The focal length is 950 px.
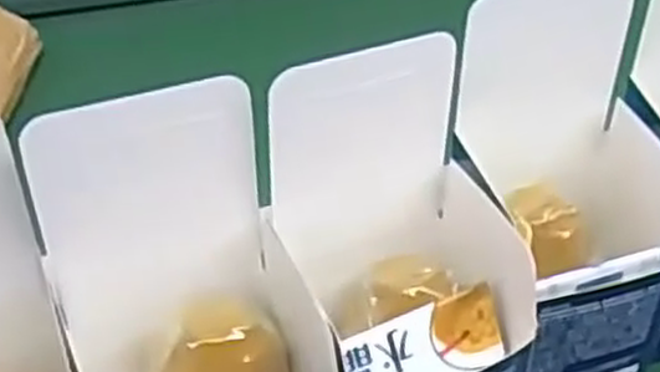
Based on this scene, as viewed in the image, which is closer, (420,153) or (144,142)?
(144,142)

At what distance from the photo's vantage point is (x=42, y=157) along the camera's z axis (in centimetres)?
32.8

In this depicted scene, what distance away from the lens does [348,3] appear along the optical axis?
77.1 cm

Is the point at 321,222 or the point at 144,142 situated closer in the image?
the point at 144,142

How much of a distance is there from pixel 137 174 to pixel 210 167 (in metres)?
0.026

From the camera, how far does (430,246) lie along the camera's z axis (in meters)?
0.411

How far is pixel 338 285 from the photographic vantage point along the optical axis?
0.406m

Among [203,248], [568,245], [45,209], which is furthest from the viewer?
[568,245]

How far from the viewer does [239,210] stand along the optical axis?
1.213ft

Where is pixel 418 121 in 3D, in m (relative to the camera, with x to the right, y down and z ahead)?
(0.035, -0.025, 0.379)

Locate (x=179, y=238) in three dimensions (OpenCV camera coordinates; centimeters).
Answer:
(-5.7, 2.0, 36.8)

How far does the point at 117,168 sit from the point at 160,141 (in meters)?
0.018

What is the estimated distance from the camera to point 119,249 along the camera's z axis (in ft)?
1.185

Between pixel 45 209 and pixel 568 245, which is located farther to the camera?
pixel 568 245

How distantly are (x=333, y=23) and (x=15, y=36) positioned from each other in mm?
244

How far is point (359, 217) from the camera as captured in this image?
1.282 ft

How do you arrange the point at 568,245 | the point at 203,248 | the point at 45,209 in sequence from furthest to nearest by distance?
the point at 568,245, the point at 203,248, the point at 45,209

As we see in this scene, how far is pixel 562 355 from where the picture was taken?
411mm

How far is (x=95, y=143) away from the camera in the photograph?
0.335 m

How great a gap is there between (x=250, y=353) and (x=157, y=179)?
74mm

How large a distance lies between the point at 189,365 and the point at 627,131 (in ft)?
0.728

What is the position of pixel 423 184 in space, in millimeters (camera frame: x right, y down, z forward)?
(39, 0, 400)

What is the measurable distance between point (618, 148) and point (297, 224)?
0.166 meters
